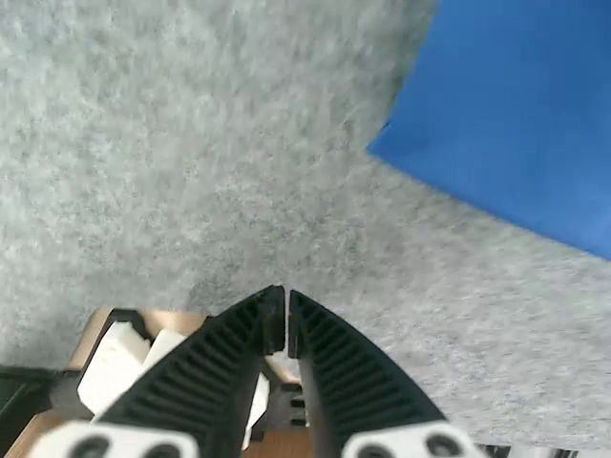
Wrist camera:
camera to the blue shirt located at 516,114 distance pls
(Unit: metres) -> 0.16 m
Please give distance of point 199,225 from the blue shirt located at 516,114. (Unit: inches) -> 6 in
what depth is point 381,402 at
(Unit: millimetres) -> 87 mm
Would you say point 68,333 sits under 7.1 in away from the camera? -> no
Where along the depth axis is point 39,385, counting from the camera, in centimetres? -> 27 cm
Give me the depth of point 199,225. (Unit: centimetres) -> 22 cm
